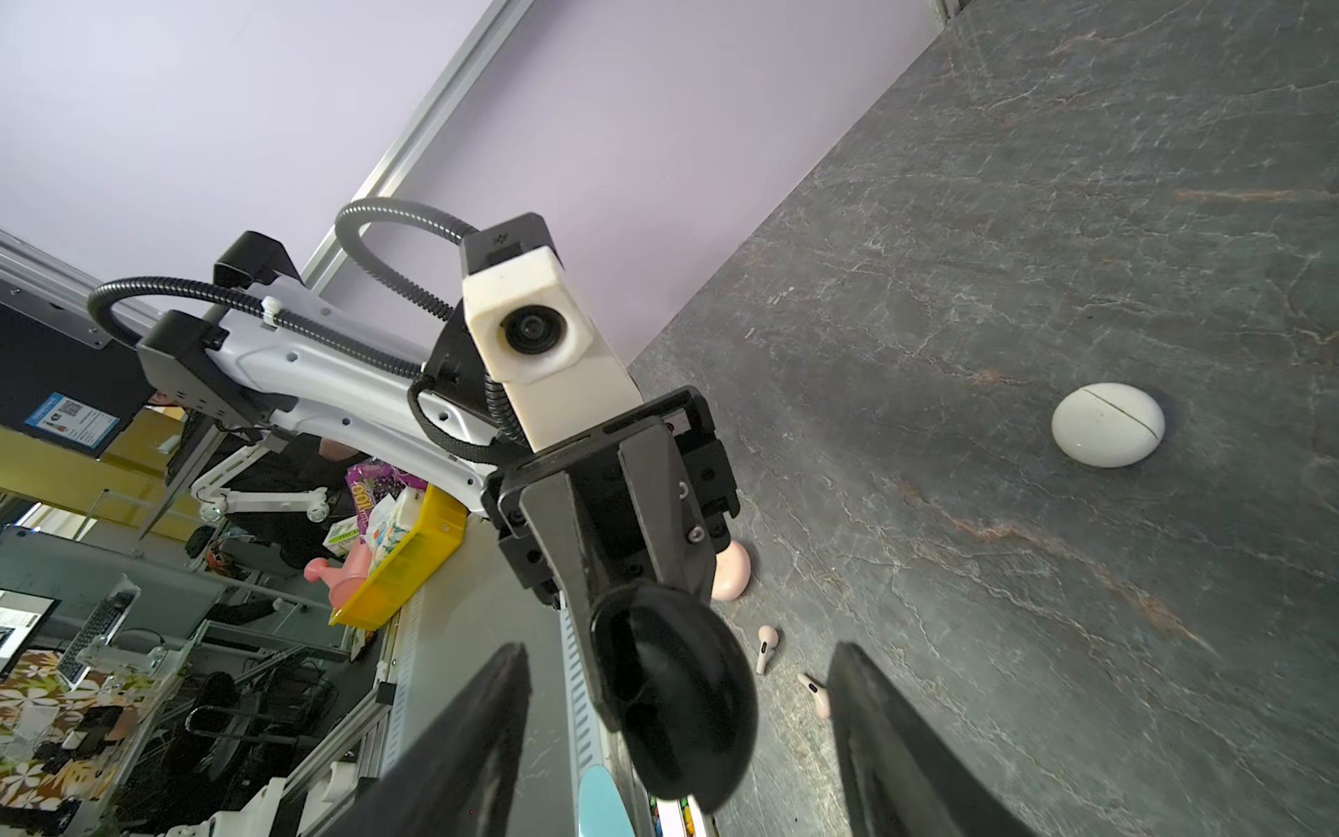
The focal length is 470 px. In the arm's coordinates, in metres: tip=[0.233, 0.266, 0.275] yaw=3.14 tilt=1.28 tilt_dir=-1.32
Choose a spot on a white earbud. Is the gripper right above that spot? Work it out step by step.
White earbud: pixel (769, 637)
Where the gripper would land: (718, 689)
Error right in the picture ≈ -0.121 m (measured parallel to the ground, though from here the point appears right of the landing spot)
Error up in the picture ≈ 0.092 m
Picture right, in the arm's axes = (cos(yaw), sin(yaw)) = (cos(3.14), sin(3.14)) = (-1.000, 0.002)
Picture up, in the arm's axes = (-sin(yaw), cos(yaw)) = (-0.002, -1.000)
Move = error right · picture right + error up · picture up = -0.121 · (-1.000, 0.002) + 0.092 · (-0.002, -1.000) = (0.121, -0.092) m
New position = tip + move = (0.233, 0.266) + (0.121, -0.092) = (0.354, 0.174) m
Distance to move = √(0.121² + (-0.092)²) = 0.152 m
Lined up (within 0.02 m)? 0.152 ≥ 0.02, so no
